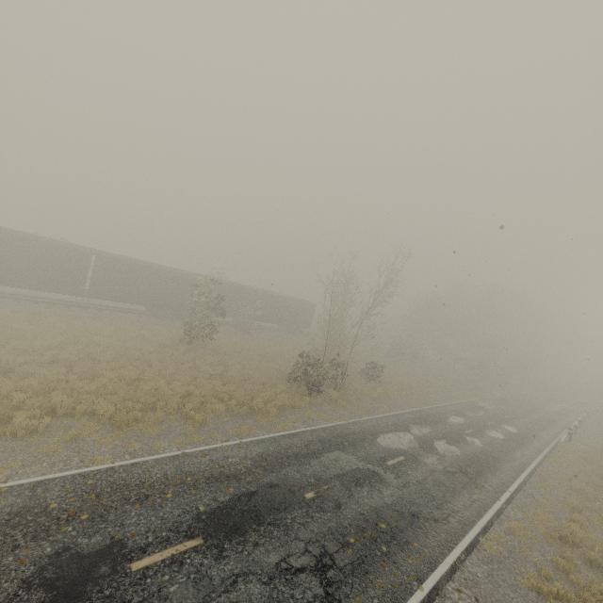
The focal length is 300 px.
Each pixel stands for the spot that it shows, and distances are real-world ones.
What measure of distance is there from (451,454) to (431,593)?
9.63 metres

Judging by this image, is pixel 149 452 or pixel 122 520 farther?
pixel 149 452

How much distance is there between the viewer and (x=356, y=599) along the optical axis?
6793mm

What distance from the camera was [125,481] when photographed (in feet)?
27.6

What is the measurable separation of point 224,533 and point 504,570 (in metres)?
8.59

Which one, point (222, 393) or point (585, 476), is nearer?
point (222, 393)

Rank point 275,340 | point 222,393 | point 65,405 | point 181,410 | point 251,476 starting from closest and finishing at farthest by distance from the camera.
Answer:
point 251,476
point 65,405
point 181,410
point 222,393
point 275,340

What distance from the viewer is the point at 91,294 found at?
2453cm

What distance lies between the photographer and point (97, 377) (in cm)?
1470

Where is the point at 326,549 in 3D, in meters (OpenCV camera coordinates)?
(0.65, 6.48, 7.87)

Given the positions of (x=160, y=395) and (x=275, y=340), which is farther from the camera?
(x=275, y=340)

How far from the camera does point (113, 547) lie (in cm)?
645

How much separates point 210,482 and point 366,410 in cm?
1308

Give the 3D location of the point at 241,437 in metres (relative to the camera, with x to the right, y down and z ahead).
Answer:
(-2.51, 5.71, 12.65)

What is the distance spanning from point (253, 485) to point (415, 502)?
5.98m

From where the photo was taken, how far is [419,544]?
9023mm

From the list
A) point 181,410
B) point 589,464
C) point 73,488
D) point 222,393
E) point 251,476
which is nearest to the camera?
point 73,488

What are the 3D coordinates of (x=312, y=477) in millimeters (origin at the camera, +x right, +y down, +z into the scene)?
(387, 6283, 10781)

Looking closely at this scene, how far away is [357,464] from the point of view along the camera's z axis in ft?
40.7

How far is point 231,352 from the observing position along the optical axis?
81.7ft

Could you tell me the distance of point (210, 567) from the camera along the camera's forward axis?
658 centimetres

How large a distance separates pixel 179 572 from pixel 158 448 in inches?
193

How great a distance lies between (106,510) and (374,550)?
7039 millimetres
